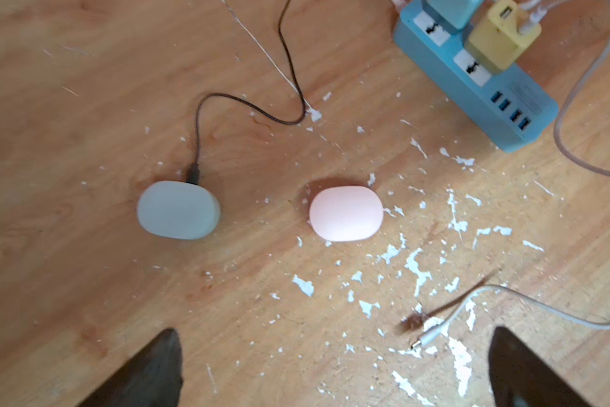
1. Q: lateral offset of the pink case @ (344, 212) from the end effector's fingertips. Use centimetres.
right by 1.0 centimeters
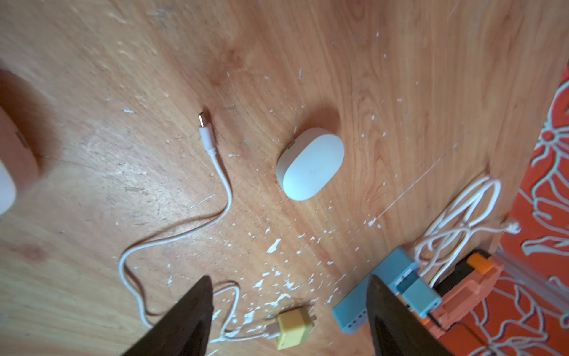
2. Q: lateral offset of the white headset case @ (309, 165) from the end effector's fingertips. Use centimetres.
right by 1.7 centimeters
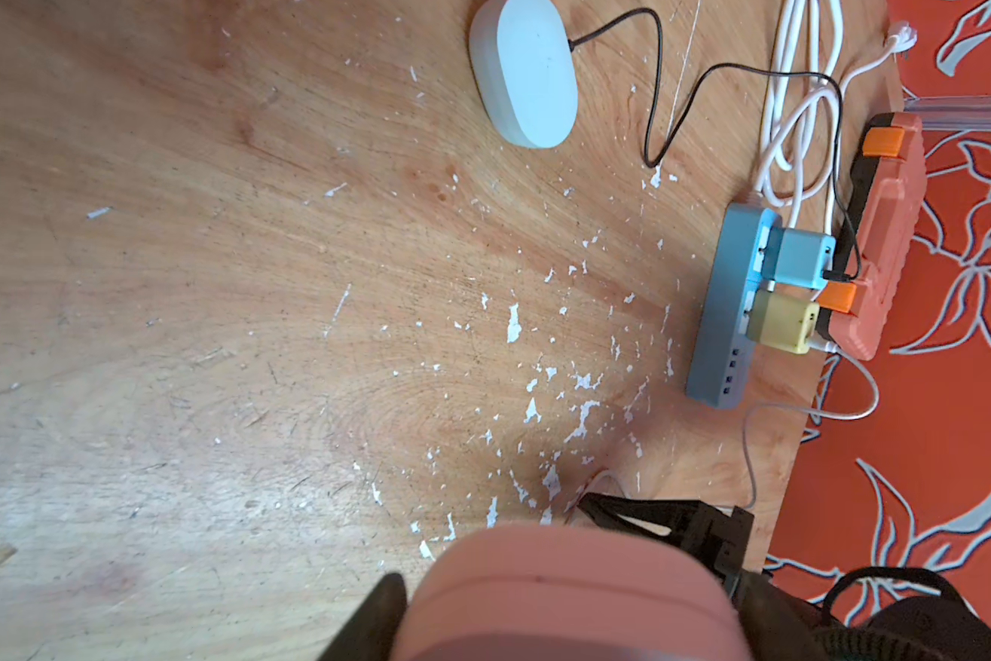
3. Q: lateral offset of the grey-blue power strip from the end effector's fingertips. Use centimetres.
right by 11.9 centimeters
